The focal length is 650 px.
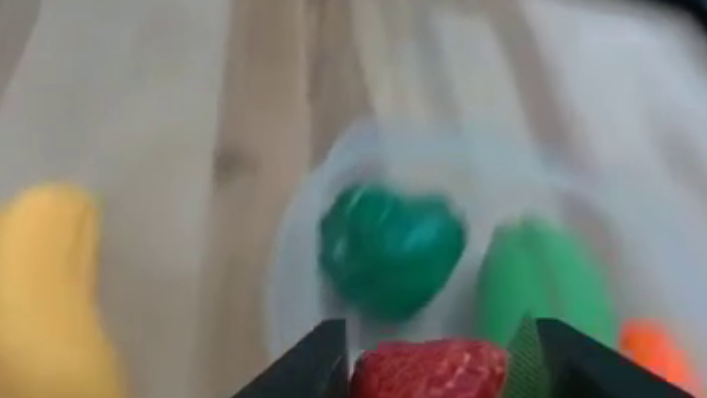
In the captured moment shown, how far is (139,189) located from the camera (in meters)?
0.267

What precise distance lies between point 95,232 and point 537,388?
17.7cm

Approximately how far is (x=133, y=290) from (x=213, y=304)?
28mm

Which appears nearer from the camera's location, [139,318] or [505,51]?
[139,318]

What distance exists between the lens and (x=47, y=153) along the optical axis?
265mm

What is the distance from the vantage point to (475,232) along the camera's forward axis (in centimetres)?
30.6

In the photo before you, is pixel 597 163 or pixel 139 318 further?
pixel 597 163

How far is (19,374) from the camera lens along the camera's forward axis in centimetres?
17.9

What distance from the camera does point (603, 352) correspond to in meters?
0.089

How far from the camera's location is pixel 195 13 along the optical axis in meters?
0.362

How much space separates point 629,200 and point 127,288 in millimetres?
270

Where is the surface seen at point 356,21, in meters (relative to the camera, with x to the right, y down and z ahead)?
(0.002, -0.108, 0.405)

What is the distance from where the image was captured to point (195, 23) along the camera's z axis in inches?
14.01

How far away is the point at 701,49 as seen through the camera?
0.541m

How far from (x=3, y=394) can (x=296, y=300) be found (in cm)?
10.4

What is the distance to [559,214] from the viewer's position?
1.096 feet

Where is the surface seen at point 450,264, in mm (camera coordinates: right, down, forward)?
(35, 23, 232)

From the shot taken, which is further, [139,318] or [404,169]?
[404,169]

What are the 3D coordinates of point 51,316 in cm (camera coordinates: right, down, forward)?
(-8.6, 3.4, 18.8)

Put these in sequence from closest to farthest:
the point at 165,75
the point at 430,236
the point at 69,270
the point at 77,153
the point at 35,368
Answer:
the point at 35,368 → the point at 69,270 → the point at 430,236 → the point at 77,153 → the point at 165,75

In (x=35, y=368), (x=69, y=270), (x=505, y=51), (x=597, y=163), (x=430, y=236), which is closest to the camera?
(x=35, y=368)

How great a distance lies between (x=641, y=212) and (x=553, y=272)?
0.160m

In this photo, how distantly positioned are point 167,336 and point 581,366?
172 mm
